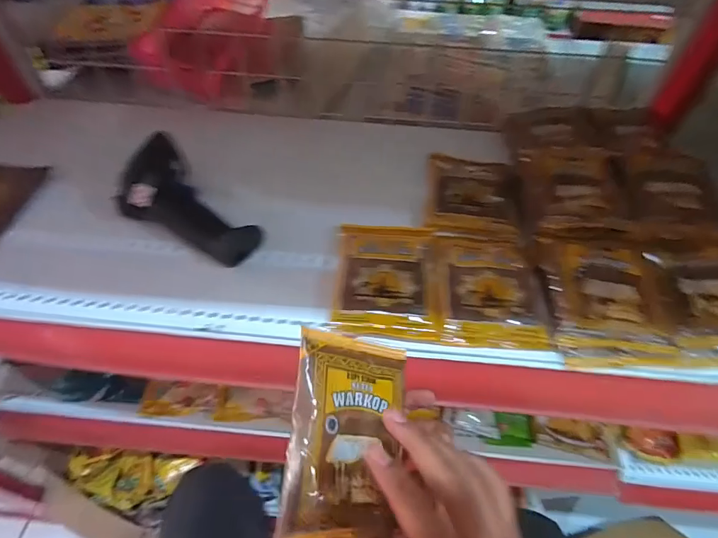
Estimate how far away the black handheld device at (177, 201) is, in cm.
41.3
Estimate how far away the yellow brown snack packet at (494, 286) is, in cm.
38.4
